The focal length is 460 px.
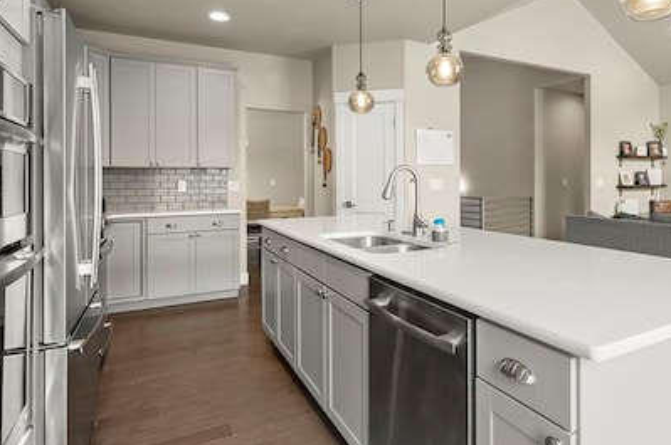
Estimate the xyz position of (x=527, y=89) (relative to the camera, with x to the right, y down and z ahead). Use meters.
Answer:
(3.39, -2.34, 7.44)

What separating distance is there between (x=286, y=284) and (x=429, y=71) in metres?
1.60

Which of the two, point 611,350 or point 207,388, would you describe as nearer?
point 611,350

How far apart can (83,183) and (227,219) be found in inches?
119

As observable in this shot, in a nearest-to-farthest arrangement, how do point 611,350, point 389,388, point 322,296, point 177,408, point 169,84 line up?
point 611,350
point 389,388
point 322,296
point 177,408
point 169,84

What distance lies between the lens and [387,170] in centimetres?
504

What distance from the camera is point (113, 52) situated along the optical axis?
4506 mm

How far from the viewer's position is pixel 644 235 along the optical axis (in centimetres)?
322

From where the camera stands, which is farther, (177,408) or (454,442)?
(177,408)

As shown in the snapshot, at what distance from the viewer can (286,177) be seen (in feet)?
27.4

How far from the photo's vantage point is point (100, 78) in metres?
4.35

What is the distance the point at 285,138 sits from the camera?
8283 mm

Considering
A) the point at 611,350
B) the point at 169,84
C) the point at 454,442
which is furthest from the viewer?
the point at 169,84

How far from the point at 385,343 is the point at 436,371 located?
285 mm

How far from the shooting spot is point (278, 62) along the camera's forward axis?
5.55 meters

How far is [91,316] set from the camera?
85.8 inches

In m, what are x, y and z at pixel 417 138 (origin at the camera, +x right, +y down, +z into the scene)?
(0.94, -0.95, 4.93)

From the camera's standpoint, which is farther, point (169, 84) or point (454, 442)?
point (169, 84)

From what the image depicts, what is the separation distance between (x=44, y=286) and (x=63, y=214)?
0.25 m

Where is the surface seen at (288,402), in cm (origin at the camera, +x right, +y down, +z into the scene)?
(-23, 98, 268)

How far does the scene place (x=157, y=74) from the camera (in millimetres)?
4666

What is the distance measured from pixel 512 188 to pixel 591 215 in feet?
12.7

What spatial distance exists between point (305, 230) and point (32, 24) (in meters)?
1.65
